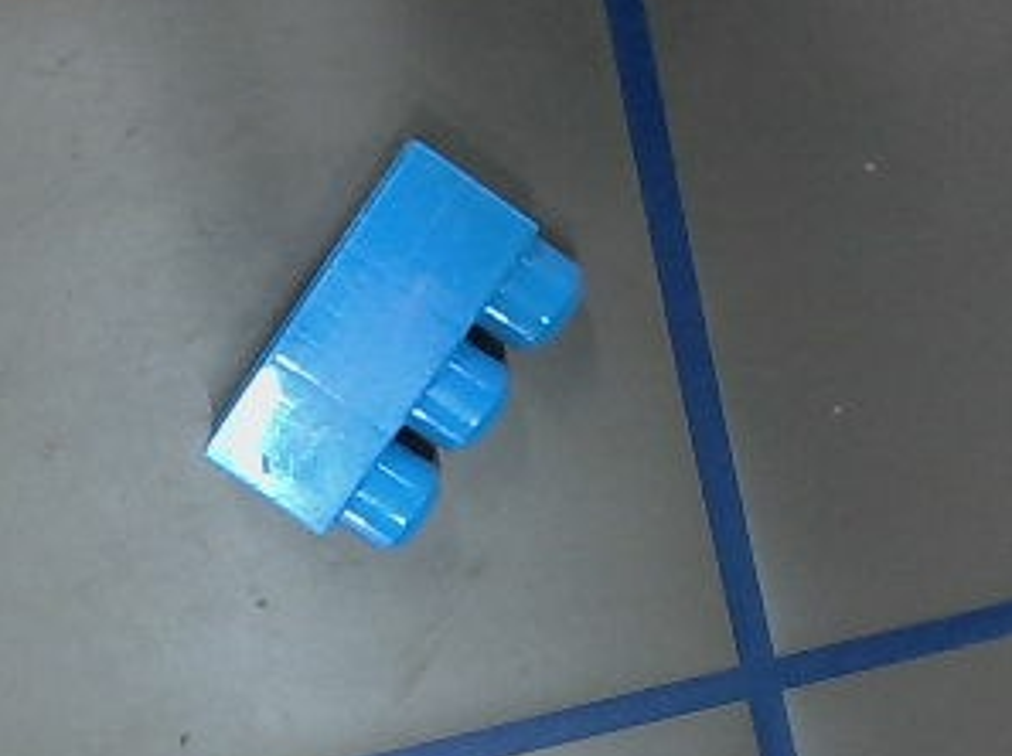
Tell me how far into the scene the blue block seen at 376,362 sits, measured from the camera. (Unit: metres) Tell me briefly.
The blue block seen at 376,362 sits 0.384 m from the camera.
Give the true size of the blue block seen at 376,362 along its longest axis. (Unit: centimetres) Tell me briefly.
Tip to tip, the blue block seen at 376,362 measures about 9.2 cm.
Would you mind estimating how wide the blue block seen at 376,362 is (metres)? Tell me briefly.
The span of the blue block seen at 376,362 from edge to edge is 0.056 m.
